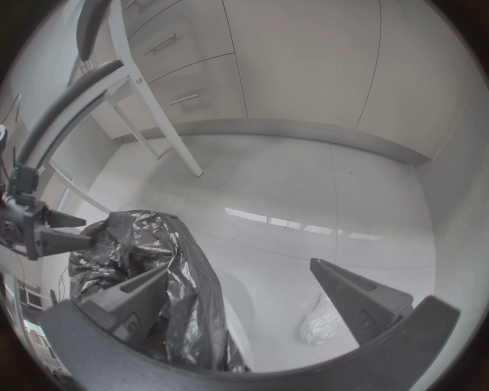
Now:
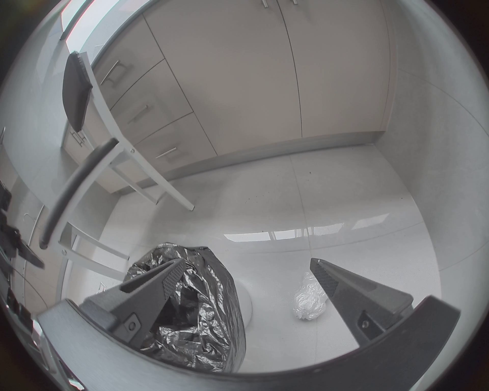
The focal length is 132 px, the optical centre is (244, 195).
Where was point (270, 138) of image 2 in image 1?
[319, 116]
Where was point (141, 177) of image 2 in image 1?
[147, 125]
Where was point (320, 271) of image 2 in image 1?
on the gripper
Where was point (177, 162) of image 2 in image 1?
[194, 114]
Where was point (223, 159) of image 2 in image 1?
[251, 125]
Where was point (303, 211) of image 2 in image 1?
[336, 215]
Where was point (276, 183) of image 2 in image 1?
[311, 171]
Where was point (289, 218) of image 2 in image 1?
[319, 219]
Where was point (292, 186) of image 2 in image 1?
[329, 181]
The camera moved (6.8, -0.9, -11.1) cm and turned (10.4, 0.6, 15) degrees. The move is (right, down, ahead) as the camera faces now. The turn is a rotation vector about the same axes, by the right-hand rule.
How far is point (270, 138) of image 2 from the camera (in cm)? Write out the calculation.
Match in image 1: (319, 116)
Lens distortion: too large to triangulate
Depth by eye ≈ 51.3 cm
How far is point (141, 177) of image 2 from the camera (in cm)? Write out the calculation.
Match in image 1: (147, 125)
Lens distortion: too large to triangulate
Depth by eye ≈ 74.2 cm
